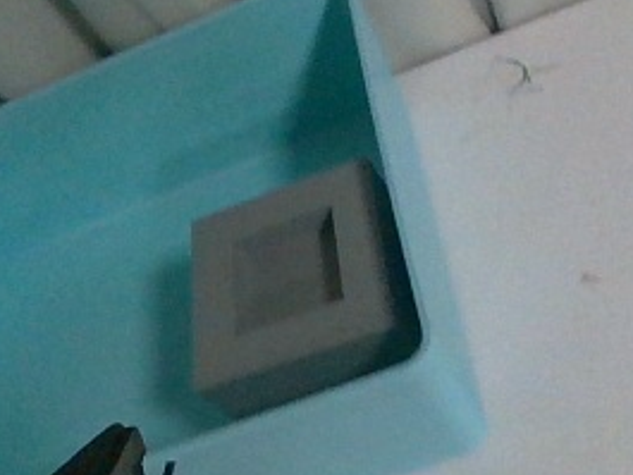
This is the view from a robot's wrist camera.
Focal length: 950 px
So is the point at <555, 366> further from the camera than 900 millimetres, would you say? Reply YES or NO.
NO.
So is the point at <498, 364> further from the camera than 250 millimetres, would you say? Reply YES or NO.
YES.
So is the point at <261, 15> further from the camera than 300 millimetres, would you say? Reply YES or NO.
YES.
